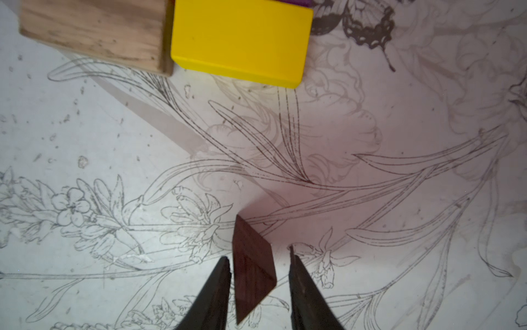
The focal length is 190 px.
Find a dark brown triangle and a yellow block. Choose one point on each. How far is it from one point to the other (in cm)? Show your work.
Dark brown triangle: pixel (255, 274), depth ~ 8.7 cm
Yellow block: pixel (242, 39), depth ~ 8.3 cm
Offset in the image plane ~ 10.0 cm
Depth offset = 8.7 - 8.3 = 0.4 cm
Total distance = sqrt(offset in the image plane**2 + depth offset**2) = sqrt(10.0**2 + 0.4**2) = 10.0 cm
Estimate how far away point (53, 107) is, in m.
0.099
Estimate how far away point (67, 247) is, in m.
0.111
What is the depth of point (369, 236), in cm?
11.8
